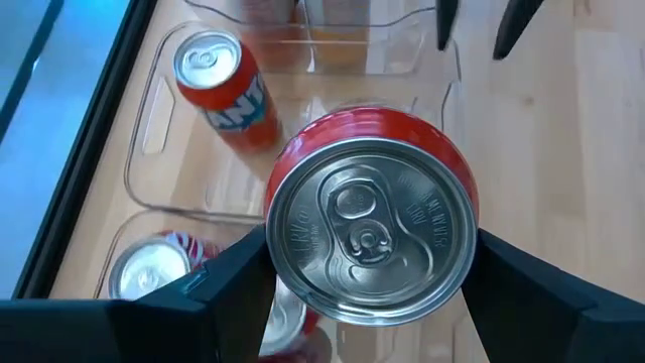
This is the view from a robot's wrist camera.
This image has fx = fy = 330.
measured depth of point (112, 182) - 360 mm
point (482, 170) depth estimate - 339 mm
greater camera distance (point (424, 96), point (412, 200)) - point (424, 96)
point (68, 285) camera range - 330 mm
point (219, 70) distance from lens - 245 mm
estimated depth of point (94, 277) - 331 mm
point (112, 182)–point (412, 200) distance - 379 mm
